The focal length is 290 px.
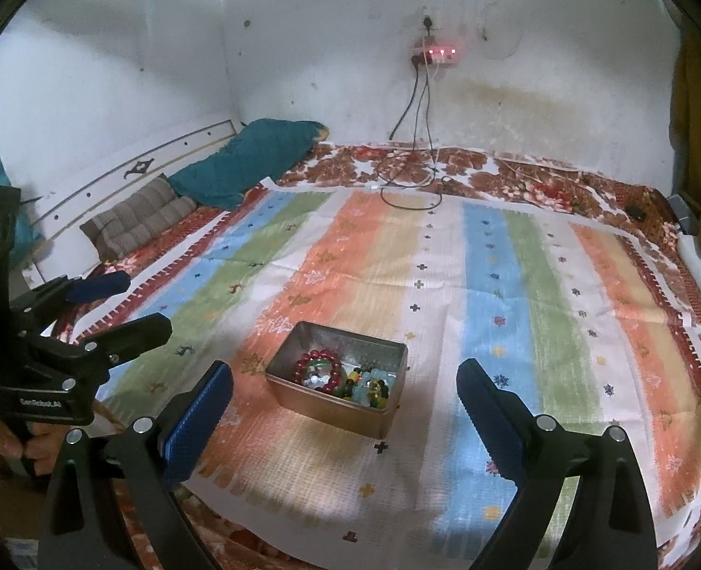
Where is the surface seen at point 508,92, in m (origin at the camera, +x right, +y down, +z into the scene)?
(0.577, -0.705, 0.760)

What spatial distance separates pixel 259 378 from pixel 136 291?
0.414 meters

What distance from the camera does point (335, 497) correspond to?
228 mm

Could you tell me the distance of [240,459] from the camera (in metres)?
0.262

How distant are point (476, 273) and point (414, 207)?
0.977 feet

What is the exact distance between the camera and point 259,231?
696 mm

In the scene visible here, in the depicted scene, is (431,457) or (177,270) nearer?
(431,457)

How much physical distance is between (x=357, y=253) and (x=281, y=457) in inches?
16.25

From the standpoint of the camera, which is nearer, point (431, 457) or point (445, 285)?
point (431, 457)

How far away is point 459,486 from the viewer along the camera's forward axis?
0.227m

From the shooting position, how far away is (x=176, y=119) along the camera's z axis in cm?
90.2

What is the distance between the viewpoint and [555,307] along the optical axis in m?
0.414

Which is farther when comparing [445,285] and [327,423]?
[445,285]

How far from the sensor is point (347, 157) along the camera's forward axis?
3.407ft

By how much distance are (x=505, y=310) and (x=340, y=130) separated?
103.1cm

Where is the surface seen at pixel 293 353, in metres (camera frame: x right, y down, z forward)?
(-0.072, 0.087, 0.355)

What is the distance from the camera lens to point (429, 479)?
0.237 m
